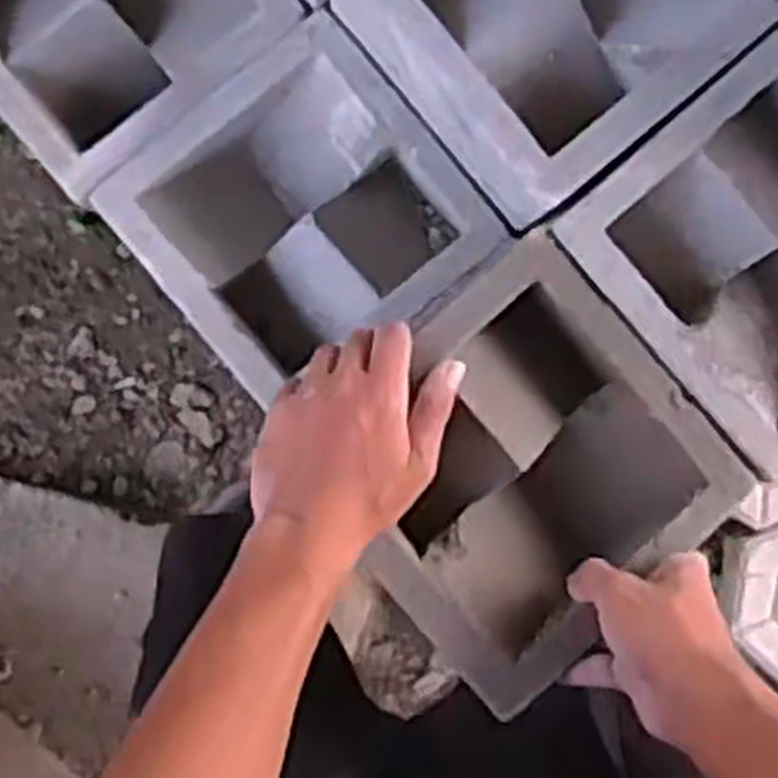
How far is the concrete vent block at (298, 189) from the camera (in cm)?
76.9
